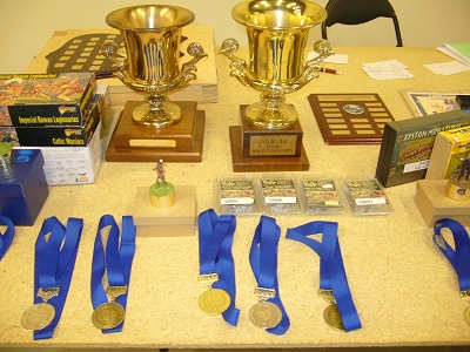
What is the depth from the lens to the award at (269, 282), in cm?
79.7
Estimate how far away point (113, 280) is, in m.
0.793
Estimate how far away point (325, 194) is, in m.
1.001
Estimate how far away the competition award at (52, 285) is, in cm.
79.4
